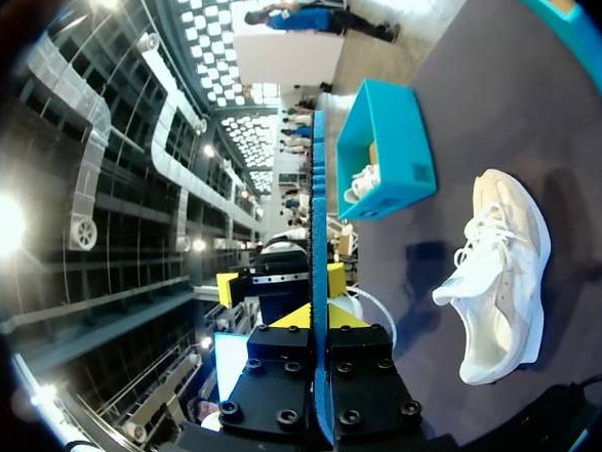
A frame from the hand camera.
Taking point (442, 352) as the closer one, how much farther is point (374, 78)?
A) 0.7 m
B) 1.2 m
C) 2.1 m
C)

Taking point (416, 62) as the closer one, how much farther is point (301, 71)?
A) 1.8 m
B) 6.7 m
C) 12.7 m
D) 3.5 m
D)

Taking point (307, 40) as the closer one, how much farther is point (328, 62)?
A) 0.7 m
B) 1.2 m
A)

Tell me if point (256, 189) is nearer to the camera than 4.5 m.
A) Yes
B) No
B)

